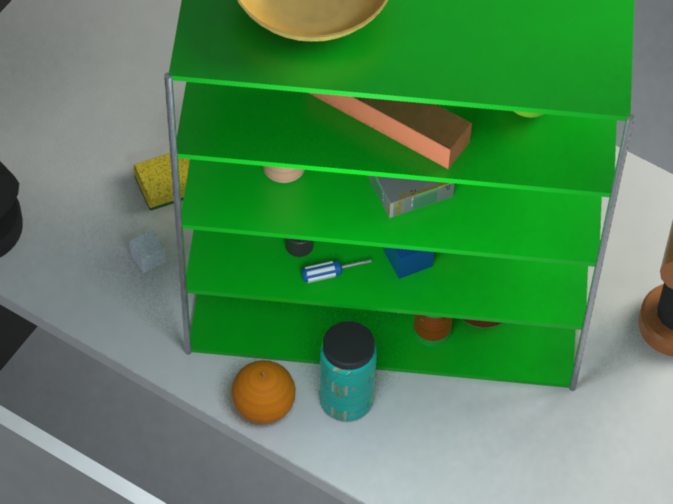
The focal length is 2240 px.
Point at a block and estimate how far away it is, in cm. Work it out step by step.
Position in the image: (147, 251)
Opposite edges: (139, 236), (155, 266)
Apparent span = √((155 − 139)² + (266 − 236)²) = 34 px
Real span ≈ 4.7 cm
Depth = focal length × real span / apparent span = 2240 × 4.7 / 34 = 309.6 cm
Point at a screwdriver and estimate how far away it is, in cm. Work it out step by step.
Position in the image: (326, 270)
Opposite edges: (302, 275), (371, 260)
Apparent span = √((371 − 302)² + (275 − 260)²) = 71 px
Real span ≈ 9.2 cm
Depth = focal length × real span / apparent span = 2240 × 9.2 / 71 = 290.3 cm
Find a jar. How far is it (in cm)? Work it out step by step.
Position in the image: (347, 371)
Opposite edges: (319, 370), (374, 371)
Apparent span = √((374 − 319)² + (371 − 370)²) = 55 px
Real span ≈ 7.0 cm
Depth = focal length × real span / apparent span = 2240 × 7.0 / 55 = 285.1 cm
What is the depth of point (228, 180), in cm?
276.9
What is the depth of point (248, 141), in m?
2.620
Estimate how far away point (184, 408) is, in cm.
296.4
